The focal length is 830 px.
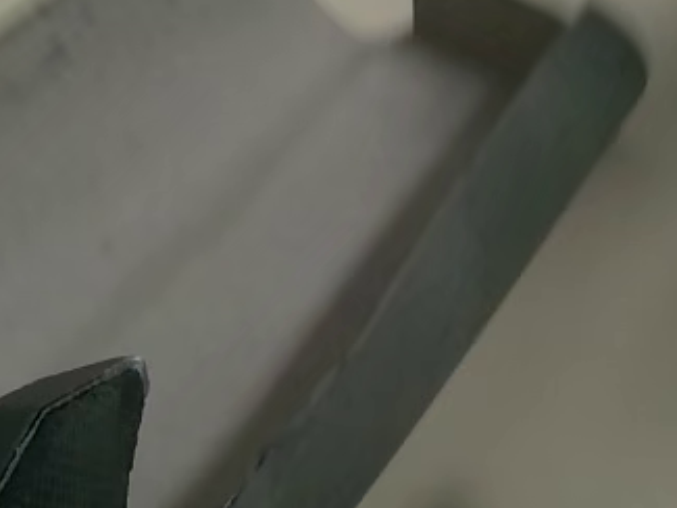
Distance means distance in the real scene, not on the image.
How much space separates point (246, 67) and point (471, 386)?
106 millimetres

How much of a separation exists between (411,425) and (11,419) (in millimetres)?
89

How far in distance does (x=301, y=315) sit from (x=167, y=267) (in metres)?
0.03

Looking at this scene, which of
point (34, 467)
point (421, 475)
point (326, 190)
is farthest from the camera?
point (326, 190)

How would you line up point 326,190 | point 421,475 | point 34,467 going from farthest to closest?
point 326,190
point 421,475
point 34,467

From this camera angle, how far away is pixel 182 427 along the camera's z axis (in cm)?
15.7

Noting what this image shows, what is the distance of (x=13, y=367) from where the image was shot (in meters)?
0.17

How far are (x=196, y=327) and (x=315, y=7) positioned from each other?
102 millimetres

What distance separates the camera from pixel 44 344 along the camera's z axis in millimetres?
170

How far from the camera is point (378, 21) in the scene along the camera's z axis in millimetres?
223

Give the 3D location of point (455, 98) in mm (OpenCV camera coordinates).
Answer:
(29, -38, 205)

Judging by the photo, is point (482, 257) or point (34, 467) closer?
point (34, 467)

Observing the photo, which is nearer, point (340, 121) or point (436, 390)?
point (436, 390)

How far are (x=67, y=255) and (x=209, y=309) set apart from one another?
0.118 ft

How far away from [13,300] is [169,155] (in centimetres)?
5.0

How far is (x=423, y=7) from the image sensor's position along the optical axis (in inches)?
8.34

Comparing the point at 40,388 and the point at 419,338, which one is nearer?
the point at 40,388

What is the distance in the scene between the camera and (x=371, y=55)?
216mm

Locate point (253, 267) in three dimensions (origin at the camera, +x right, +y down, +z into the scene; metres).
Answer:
(-0.018, 0.003, 0.180)

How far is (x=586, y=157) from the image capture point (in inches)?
6.86

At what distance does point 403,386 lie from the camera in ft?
0.48

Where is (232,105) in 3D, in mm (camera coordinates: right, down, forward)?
(-26, -37, 209)

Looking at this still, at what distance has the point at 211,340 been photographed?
6.66 inches
